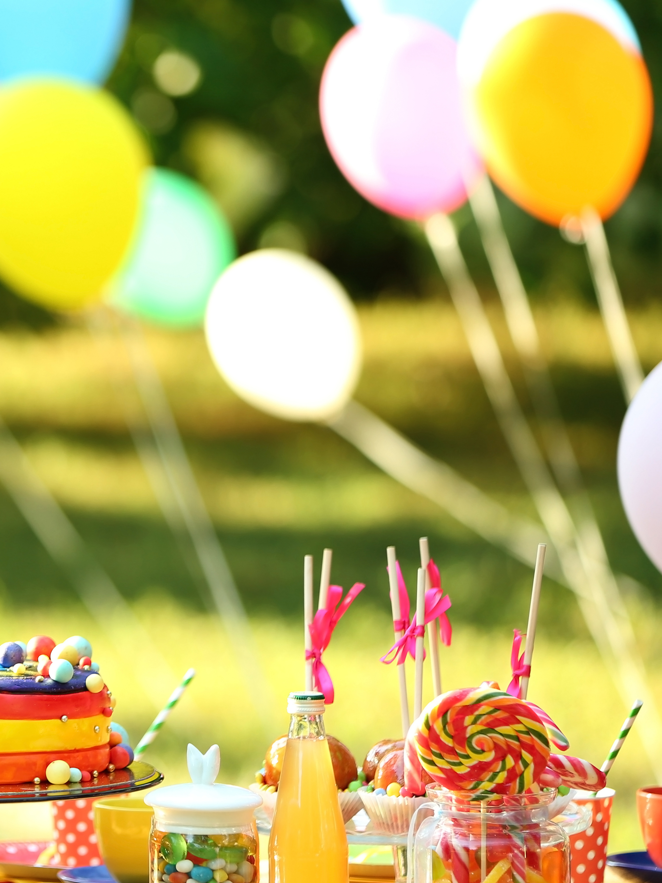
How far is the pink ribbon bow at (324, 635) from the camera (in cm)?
354.1
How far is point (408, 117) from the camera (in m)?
4.750
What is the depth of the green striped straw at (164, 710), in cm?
369.2
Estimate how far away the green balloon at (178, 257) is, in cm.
637.3
